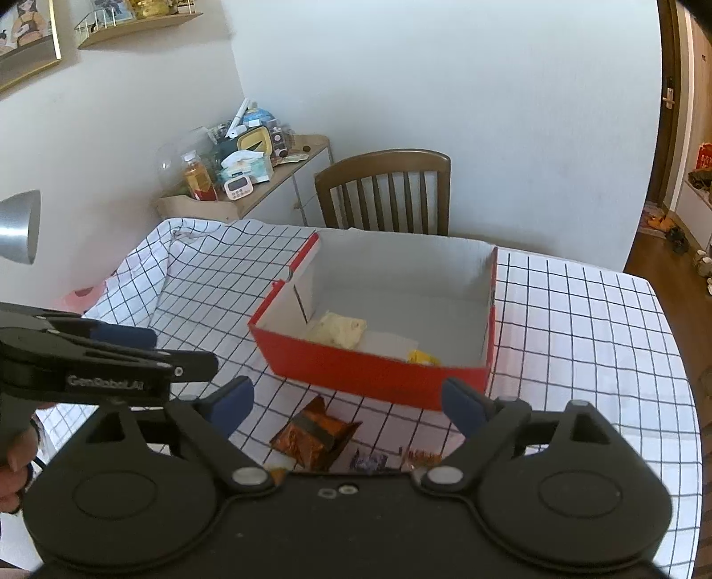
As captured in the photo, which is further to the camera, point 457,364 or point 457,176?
point 457,176

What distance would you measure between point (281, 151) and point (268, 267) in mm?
703

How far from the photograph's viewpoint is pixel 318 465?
31.4cm

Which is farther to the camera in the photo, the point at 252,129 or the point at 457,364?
the point at 252,129

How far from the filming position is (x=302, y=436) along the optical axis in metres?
0.336

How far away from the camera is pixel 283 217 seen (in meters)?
1.006

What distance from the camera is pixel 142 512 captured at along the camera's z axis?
0.040 m

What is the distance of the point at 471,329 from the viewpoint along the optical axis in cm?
46.0

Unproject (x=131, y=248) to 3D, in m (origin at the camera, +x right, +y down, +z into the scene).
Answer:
(-0.658, -0.167, 0.840)

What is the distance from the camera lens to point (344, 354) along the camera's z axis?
1.111ft

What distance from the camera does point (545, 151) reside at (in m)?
0.923

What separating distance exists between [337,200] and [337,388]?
77.5 centimetres

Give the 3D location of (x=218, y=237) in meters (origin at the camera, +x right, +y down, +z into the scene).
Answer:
(-0.323, -0.165, 0.764)

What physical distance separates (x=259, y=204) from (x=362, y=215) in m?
0.384

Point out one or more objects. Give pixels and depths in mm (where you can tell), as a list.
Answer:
- grey lamp shade [20, 225]
- orange-brown foil snack packet [318, 439]: 323 mm
- pale yellow packet [338, 330]: 452 mm
- wooden chair [387, 192]: 1100 mm
- red box [356, 370]: 357 mm

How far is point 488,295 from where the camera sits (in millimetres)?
477

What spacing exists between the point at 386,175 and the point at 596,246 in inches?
35.60

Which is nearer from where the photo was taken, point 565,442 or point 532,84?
point 565,442
